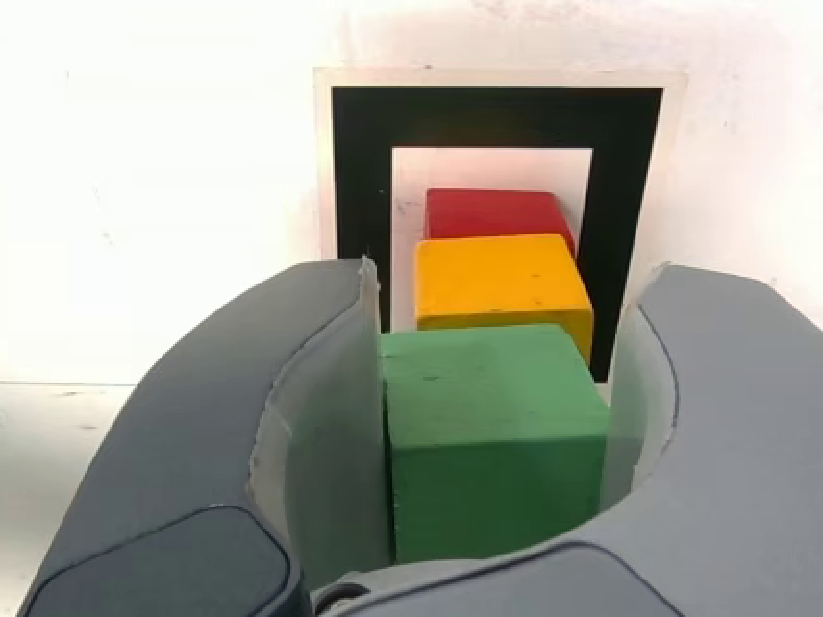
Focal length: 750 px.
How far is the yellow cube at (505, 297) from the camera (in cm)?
17.1
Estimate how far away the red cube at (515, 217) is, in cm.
22.2
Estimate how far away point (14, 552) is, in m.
0.334
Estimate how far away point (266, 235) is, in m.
0.247
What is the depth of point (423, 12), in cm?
20.9
